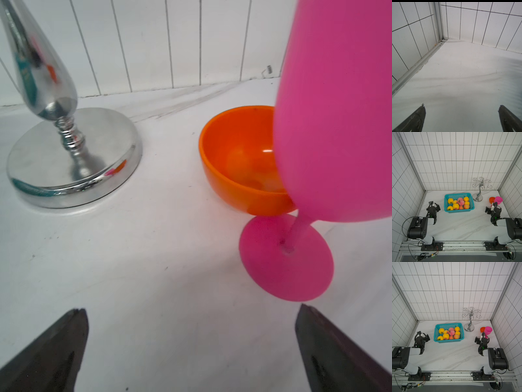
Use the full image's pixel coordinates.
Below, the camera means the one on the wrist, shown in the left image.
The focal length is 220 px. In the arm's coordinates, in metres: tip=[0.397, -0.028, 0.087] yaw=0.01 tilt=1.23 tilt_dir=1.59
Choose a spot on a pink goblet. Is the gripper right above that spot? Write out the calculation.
Pink goblet: pixel (376, 112)
Spot straight below the gripper: (194, 356)
Offset right in the image ≈ 0.055 m
Offset up in the image ≈ 0.030 m
Image right, in the arm's axes = (cos(yaw), sin(yaw)) = (cos(0.01), sin(0.01)) = (1.000, 0.010)
Image up, in the arm's axes = (-sin(yaw), cos(yaw)) = (-0.010, 1.000)
Move = offset right × image right + offset up × image up = 0.055 × (1.000, 0.010) + 0.030 × (-0.010, 1.000) = (0.055, 0.031) m
New position = tip + move = (0.397, -0.028) + (0.055, 0.031) = (0.452, 0.003) m
Length of the move = √(0.055² + 0.031²) = 0.063 m
Lined up (within 0.02 m)? 0.063 ≥ 0.02, so no
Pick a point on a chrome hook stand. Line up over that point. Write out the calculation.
Chrome hook stand: pixel (74, 159)
Spot straight below the gripper: (194, 356)
Offset right in the image ≈ -0.127 m
Offset up in the image ≈ 0.160 m
Image right, in the arm's axes = (cos(yaw), sin(yaw)) = (cos(0.01), sin(0.01)) = (1.000, 0.010)
Image up, in the arm's axes = (-sin(yaw), cos(yaw)) = (-0.010, 1.000)
Move = offset right × image right + offset up × image up = -0.127 × (1.000, 0.010) + 0.160 × (-0.010, 1.000) = (-0.129, 0.159) m
New position = tip + move = (0.397, -0.028) + (-0.129, 0.159) = (0.268, 0.131) m
Length of the move = √((-0.129)² + 0.159²) = 0.205 m
Lined up to begin with (within 0.02 m)? 0.205 ≥ 0.02, so no
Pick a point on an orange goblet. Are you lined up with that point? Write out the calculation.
Orange goblet: pixel (240, 162)
Spot straight below the gripper: (194, 356)
Offset right in the image ≈ 0.051 m
Offset up in the image ≈ 0.156 m
Image right, in the arm's axes = (cos(yaw), sin(yaw)) = (cos(0.01), sin(0.01)) = (1.000, 0.010)
Image up, in the arm's axes = (-sin(yaw), cos(yaw)) = (-0.010, 1.000)
Move = offset right × image right + offset up × image up = 0.051 × (1.000, 0.010) + 0.156 × (-0.010, 1.000) = (0.049, 0.157) m
New position = tip + move = (0.397, -0.028) + (0.049, 0.157) = (0.446, 0.129) m
Length of the move = √(0.049² + 0.157²) = 0.164 m
Lined up (within 0.02 m)? 0.164 ≥ 0.02, so no
